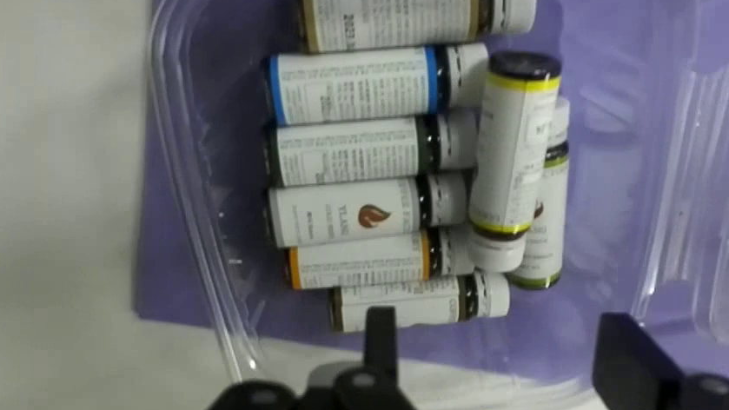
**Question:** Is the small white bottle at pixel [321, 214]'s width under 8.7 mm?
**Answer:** No.

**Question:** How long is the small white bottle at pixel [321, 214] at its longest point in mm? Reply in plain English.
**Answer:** Roughly 76 mm at its longest.

